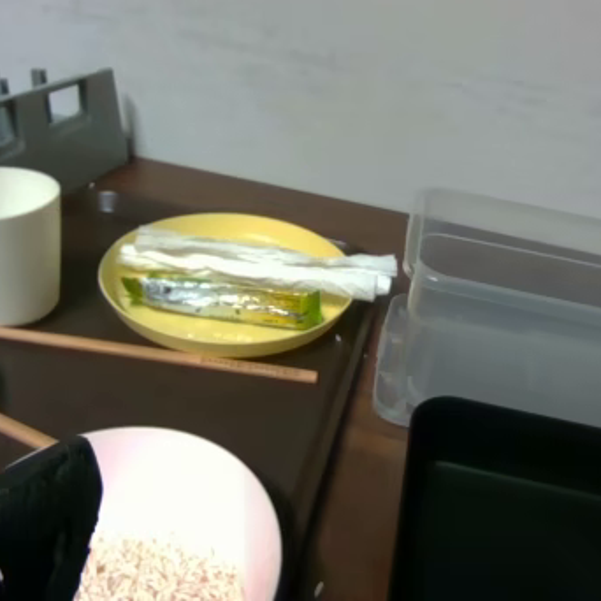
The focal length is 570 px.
camera fixed. does the white bowl at (185, 494) move left or right to get centred horizontally? Format: JSON
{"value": "right"}

Looking at this image, would you say the yellow-green wrapper sits more than 17 cm from the gripper's fingertips in a direct line? Format: JSON
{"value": true}

Relative to the plate at (192, 334), where is the yellow-green wrapper at (208, 299) along the camera's left/right, up/down and forward/back axes? (in centimetres) Use signs: + is right and up and forward. Format: JSON
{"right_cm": 1.0, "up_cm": 2.3, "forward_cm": 0.2}

